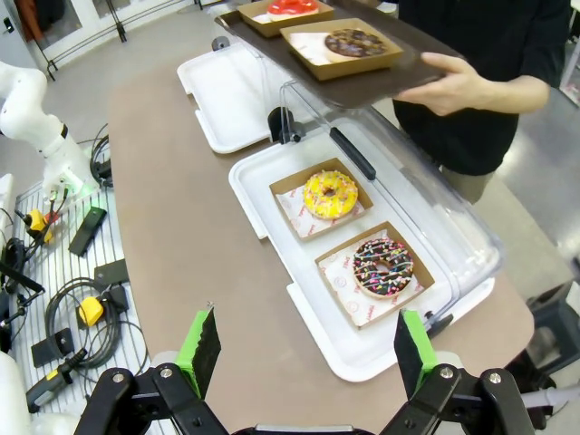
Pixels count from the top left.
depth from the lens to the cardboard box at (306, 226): 56.4 cm
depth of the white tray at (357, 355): 44.4 cm
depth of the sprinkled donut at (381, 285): 46.3 cm
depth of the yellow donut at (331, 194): 56.4 cm
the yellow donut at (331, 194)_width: 9.4 cm
